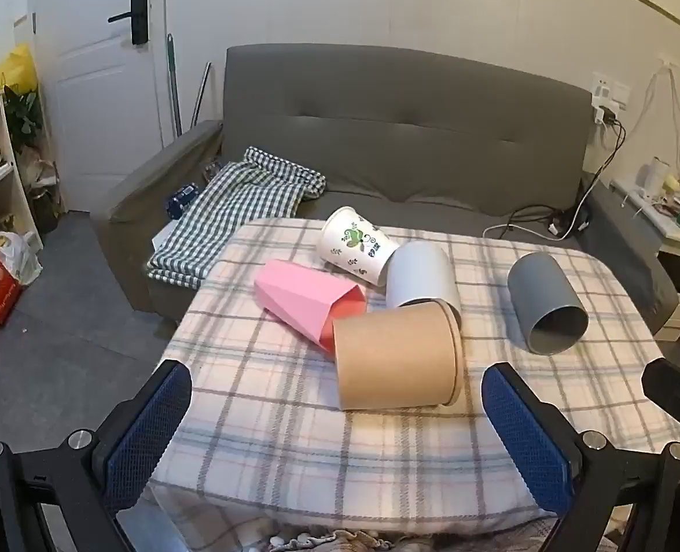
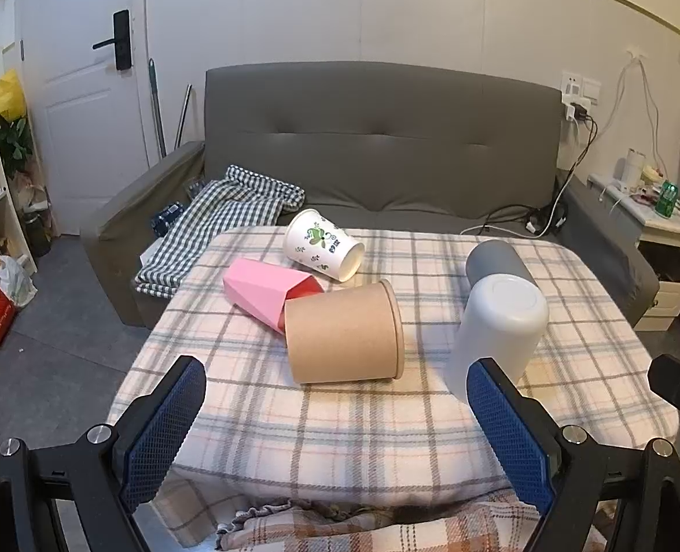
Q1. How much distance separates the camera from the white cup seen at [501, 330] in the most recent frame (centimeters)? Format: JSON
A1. {"value_cm": 23.7}

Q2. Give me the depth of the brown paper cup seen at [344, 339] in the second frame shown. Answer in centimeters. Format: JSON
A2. {"value_cm": 26.4}

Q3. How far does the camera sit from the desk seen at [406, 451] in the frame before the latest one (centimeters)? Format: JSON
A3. {"value_cm": 24.8}

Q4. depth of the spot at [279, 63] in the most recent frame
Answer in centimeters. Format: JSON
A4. {"value_cm": 94.4}

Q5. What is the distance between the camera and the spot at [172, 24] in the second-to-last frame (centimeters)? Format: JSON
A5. {"value_cm": 92.5}

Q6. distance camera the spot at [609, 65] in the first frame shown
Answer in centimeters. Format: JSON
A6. {"value_cm": 76.1}

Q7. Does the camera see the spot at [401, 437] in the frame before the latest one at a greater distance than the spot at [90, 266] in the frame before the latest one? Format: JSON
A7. {"value": false}

